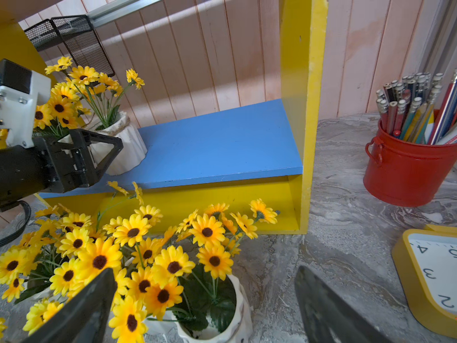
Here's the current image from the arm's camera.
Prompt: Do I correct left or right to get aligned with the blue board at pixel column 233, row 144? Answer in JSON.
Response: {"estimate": "right"}

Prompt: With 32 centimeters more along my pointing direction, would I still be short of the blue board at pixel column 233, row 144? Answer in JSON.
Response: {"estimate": false}

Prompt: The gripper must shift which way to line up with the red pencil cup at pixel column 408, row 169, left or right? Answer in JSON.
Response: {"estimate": "right"}

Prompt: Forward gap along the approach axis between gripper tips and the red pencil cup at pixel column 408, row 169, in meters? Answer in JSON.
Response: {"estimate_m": 0.191}

